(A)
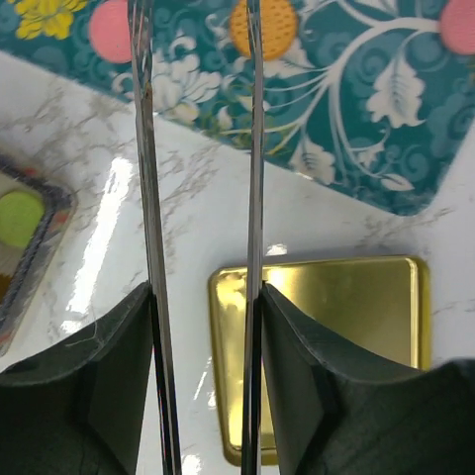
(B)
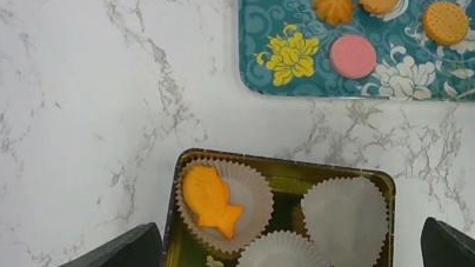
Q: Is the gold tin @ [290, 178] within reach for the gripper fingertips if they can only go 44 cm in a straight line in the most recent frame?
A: yes
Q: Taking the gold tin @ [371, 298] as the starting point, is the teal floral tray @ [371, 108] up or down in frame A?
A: up
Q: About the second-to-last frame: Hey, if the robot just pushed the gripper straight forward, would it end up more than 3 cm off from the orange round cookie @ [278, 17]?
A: yes
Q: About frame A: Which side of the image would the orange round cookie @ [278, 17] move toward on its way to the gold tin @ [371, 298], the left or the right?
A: right
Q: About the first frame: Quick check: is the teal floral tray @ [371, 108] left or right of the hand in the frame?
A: right
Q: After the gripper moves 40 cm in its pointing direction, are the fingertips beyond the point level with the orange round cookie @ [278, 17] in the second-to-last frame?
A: yes
